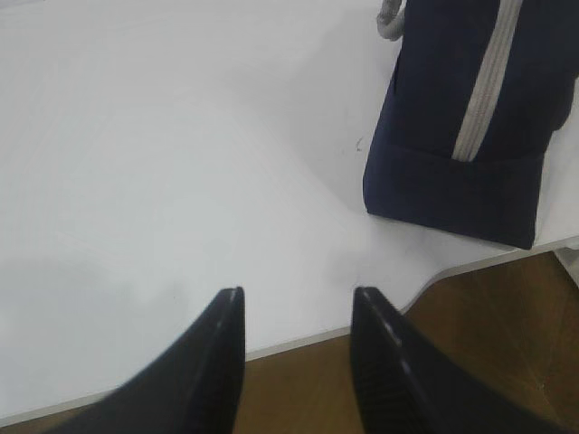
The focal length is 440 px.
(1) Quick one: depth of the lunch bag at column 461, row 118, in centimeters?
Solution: 28.1
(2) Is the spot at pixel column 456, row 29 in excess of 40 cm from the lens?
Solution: No
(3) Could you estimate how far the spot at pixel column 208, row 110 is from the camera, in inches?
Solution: 18.9
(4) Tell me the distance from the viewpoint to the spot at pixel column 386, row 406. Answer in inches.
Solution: 3.3
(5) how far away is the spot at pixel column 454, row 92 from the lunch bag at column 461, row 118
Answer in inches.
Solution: 0.7
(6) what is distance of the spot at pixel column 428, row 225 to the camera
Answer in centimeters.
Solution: 36.5
